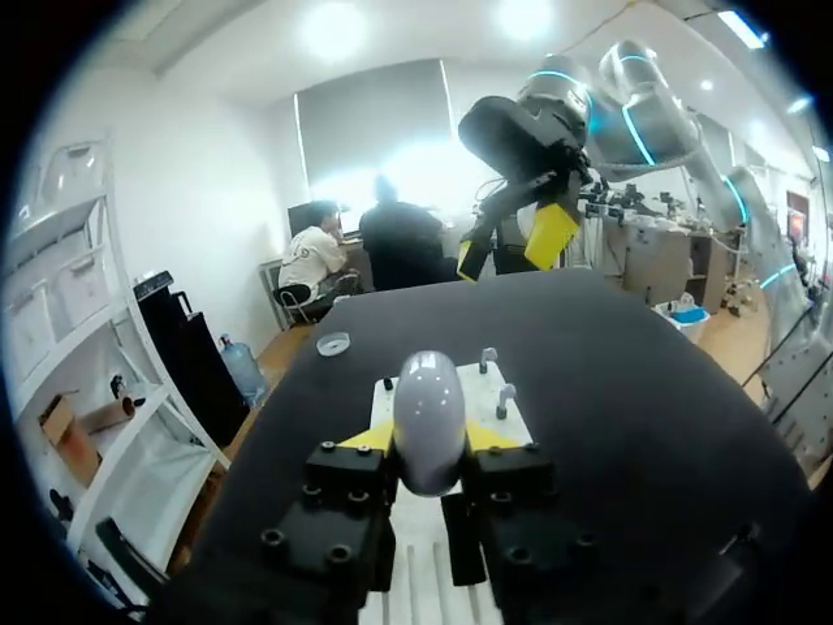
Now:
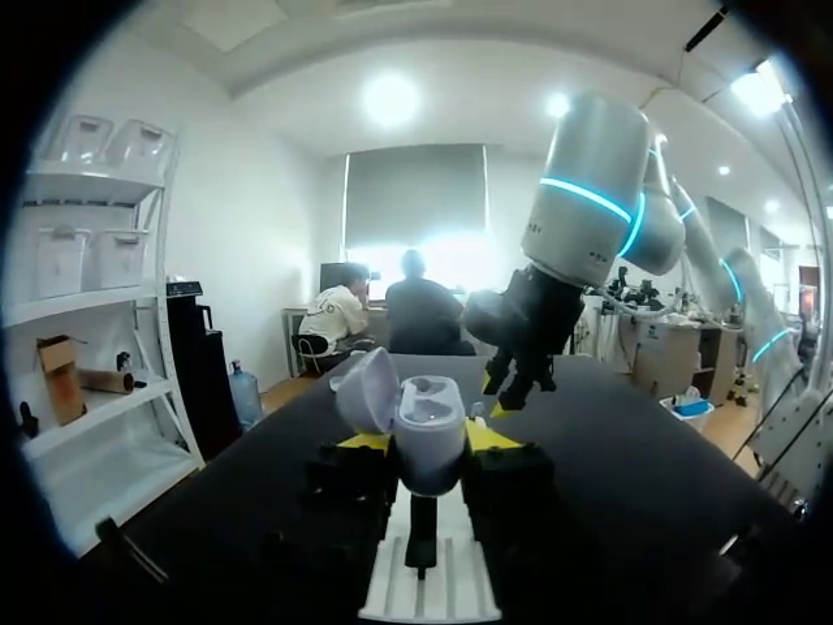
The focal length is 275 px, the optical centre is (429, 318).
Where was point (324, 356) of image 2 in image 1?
[309, 302]
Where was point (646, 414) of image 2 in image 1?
[663, 342]
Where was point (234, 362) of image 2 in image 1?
[223, 337]
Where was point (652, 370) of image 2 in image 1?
[644, 275]
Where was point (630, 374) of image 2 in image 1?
[621, 277]
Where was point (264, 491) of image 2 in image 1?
[282, 511]
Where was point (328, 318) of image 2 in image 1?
[305, 263]
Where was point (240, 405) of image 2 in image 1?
[238, 378]
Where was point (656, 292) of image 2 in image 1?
[641, 195]
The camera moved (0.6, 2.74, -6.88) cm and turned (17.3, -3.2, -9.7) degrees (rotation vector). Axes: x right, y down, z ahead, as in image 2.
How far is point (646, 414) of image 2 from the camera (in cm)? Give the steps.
Match in image 1: (663, 342)
Lens distortion: too large to triangulate
Depth ≈ 32.6 cm
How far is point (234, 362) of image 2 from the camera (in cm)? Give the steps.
Match in image 1: (223, 337)
Lens distortion: too large to triangulate
Depth ≈ 142.1 cm
